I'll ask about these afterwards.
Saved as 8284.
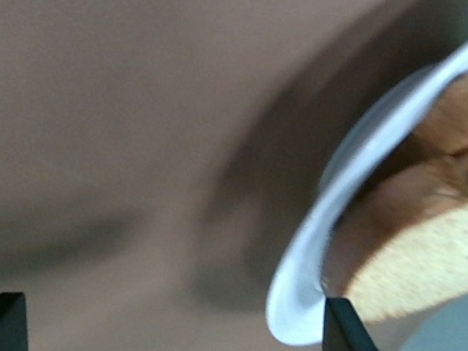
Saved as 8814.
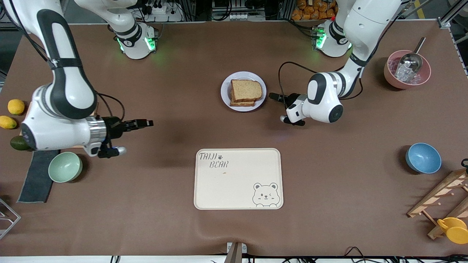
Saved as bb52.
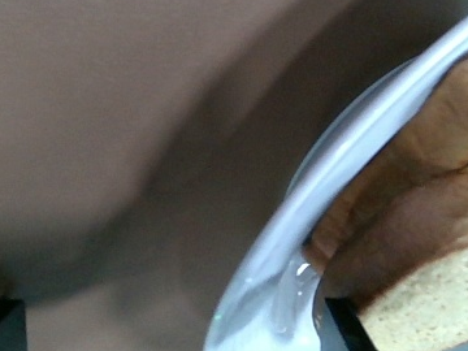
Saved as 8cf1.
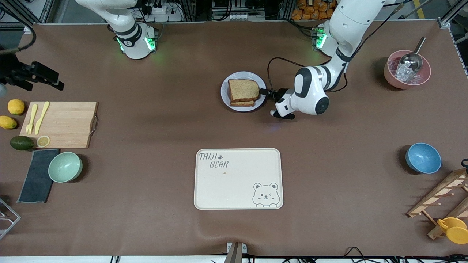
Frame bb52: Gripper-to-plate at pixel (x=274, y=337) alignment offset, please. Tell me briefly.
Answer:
I'd say 0.036 meters right and 0.018 meters down.
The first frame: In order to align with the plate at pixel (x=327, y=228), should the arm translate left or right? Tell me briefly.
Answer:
For the plate at pixel (x=327, y=228), it's right.
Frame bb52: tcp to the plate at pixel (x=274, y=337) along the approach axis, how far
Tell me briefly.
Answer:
Estimated 0.027 meters.
